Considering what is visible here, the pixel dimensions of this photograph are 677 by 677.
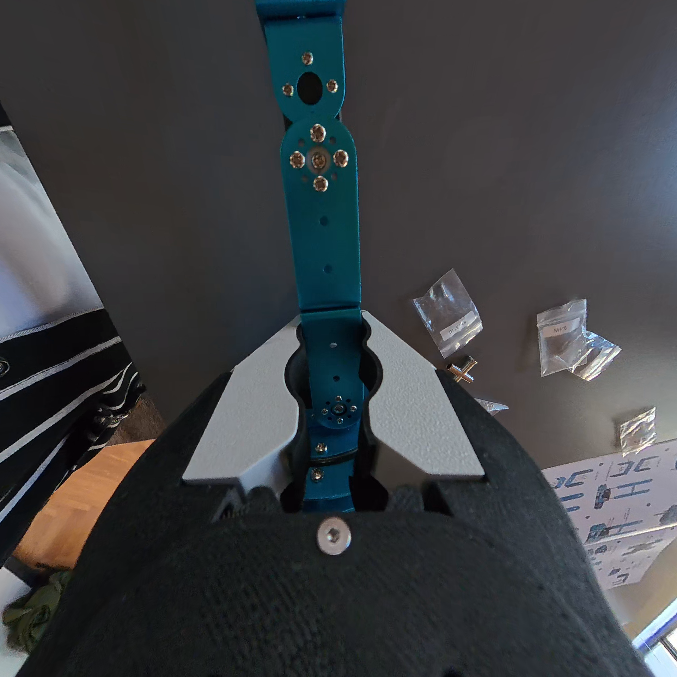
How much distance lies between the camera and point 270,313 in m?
0.203

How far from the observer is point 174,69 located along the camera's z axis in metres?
0.139

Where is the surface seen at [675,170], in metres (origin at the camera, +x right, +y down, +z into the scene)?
(0.229, -0.114, 0.193)

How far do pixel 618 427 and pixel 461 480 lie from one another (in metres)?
0.385

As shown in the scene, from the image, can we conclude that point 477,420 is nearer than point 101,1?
Yes

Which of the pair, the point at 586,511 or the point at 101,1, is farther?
the point at 586,511

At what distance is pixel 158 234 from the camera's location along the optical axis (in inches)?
6.74

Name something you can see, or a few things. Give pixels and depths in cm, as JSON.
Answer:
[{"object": "table", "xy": [465, 176], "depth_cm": 17.9}, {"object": "printed sheet", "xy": [615, 512], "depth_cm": 39.3}]

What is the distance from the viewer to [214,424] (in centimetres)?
7.6

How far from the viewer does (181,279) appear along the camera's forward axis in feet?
0.606

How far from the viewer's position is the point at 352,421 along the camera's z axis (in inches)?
5.45

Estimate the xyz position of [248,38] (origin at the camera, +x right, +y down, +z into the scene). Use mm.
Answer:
(-44, -145, 138)

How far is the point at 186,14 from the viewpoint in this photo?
131 mm

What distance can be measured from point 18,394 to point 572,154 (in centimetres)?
38.8

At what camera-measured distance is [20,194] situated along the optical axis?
0.555 feet

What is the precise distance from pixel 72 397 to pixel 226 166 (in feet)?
0.694

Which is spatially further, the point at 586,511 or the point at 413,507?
the point at 586,511

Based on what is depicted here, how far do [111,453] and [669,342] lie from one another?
2.113 m
